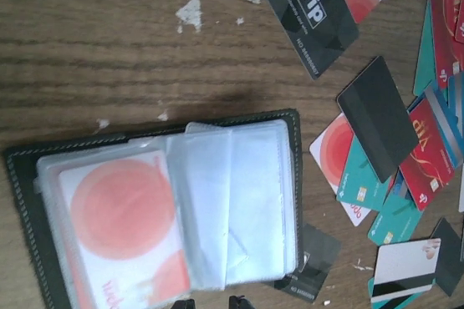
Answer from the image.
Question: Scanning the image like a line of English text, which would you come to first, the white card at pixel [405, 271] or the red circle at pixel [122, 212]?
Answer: the red circle

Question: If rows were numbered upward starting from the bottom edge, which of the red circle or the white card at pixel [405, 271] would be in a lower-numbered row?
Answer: the white card

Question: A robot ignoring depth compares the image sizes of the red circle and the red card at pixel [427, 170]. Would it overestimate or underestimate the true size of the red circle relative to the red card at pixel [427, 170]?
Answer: overestimate

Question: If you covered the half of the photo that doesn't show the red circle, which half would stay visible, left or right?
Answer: left

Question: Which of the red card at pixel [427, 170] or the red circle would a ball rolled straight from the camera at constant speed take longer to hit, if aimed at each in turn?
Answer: the red card

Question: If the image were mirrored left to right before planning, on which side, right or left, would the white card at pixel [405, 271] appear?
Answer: left

